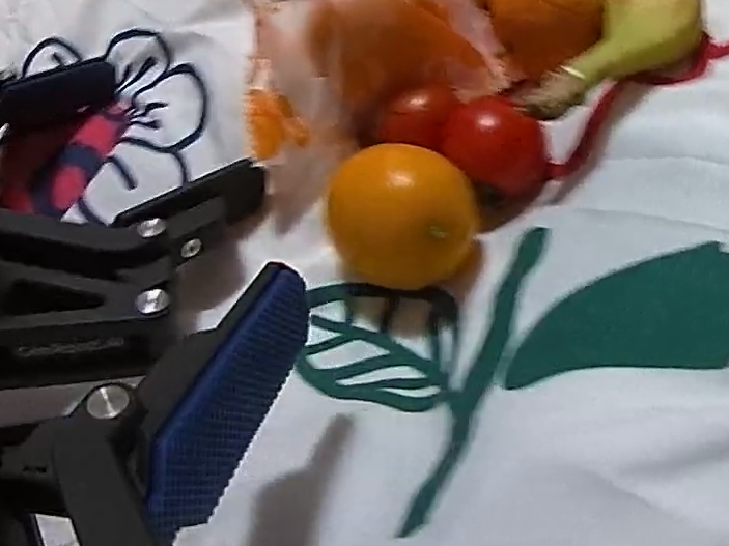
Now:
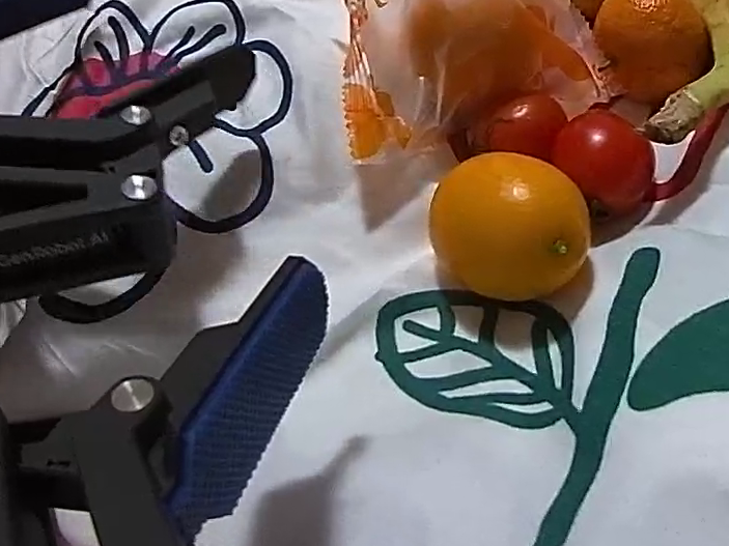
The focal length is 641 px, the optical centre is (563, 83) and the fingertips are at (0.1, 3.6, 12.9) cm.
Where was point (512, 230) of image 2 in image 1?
[393, 218]
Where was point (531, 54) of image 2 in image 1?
[424, 46]
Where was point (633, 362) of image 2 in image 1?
[511, 341]
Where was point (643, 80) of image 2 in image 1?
[540, 62]
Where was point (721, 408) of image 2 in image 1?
[594, 385]
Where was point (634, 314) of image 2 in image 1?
[518, 294]
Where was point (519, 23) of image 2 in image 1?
[406, 17]
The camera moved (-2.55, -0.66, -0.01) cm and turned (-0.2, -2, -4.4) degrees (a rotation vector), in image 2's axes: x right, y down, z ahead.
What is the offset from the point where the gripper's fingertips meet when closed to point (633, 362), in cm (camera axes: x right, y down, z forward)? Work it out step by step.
Same point in image 1: (511, 341)
Lens distortion: too large to triangulate
Depth by eye ~ 12.7 cm
Right of the camera ~ 1.5 cm
Down from the camera ~ 6.0 cm
Offset = (right, down, depth) - fingertips = (1.5, 6.0, 12.7) - (0.1, 3.6, 12.9) = (1.4, 2.4, -0.2) cm
Between the fingers? no
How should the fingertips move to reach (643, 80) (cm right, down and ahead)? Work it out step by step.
Same point in image 1: (540, 62)
Lens distortion: small
Corrected for the turn = (540, 62) rotated by (0.2, 2, 4.4) degrees = (564, 59)
Parallax in x = 564 - 643 = -79 px
Pixels from centre = 564 - 563 = 1 px
Depth = (focal length * move right - pixels from centre * move ahead) / parallax = (641 * (-2.55) - 1 * (-0.01)) / (-79) = (-1634.55 - (-0.01)) / (-79) = -1634.54 / (-79) = 20.7 cm
Right of the camera = (x - centre x) * depth / focal length = (643 - 563) * 20.7 / 641 = 2.6 cm
Down from the camera = (y - centre y) * depth / focal length = (80 - 83) * 20.7 / 641 = -0.1 cm
Offset = (right, down, depth) - fingertips = (2.6, -0.1, 20.7) - (0.1, 3.6, 12.9) = (2.5, -3.7, 7.8) cm
Between the fingers? no
